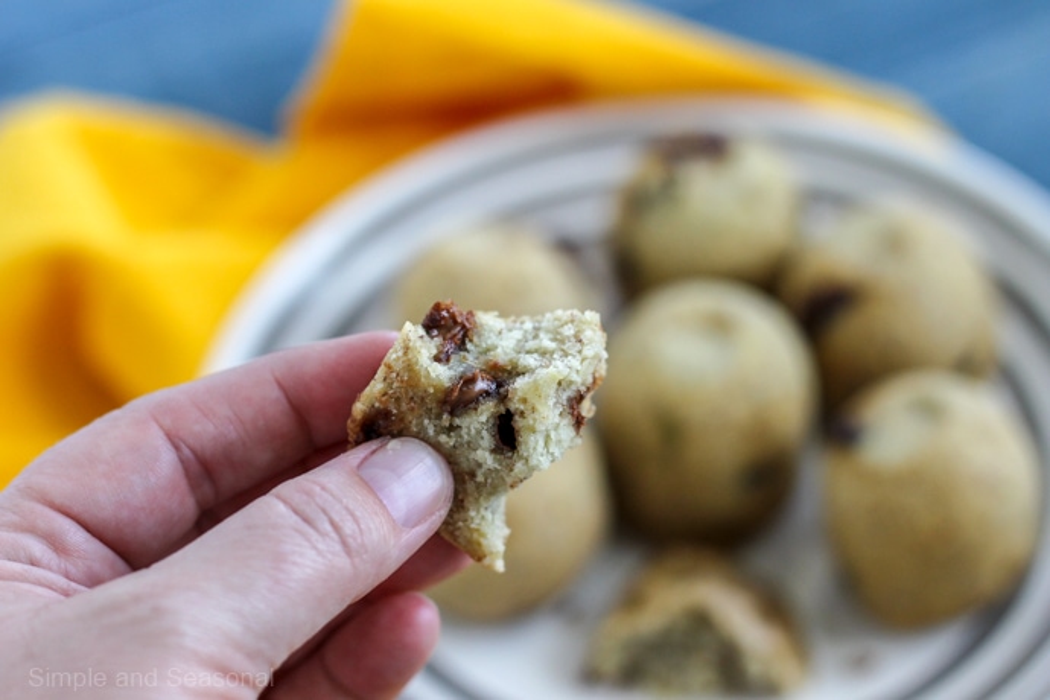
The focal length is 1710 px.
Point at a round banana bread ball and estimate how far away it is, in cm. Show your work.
Pixel: (703, 408)
Edges: (691, 536), (719, 280)
Span in pixels = √((719 - 691)² + (536 - 280)²) = 258 px
Real span ≈ 4.1 cm
Distance = focal length × real span / span in pixels = 1710 × 4.1 / 258 = 27.2 cm
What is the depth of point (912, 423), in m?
0.259
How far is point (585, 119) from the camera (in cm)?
33.4
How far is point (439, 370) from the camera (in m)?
0.192
